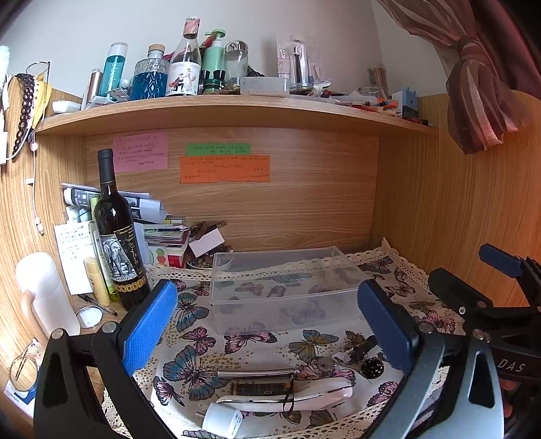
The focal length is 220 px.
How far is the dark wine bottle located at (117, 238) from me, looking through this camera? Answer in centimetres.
28 cm

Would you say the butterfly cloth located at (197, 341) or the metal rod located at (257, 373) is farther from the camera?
the butterfly cloth

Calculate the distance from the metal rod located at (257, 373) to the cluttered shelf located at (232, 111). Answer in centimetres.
37 cm

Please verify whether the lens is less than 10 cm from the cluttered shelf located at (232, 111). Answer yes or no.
no

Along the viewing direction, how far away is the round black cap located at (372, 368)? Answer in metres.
0.22 m

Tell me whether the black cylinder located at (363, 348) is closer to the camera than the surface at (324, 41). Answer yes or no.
yes

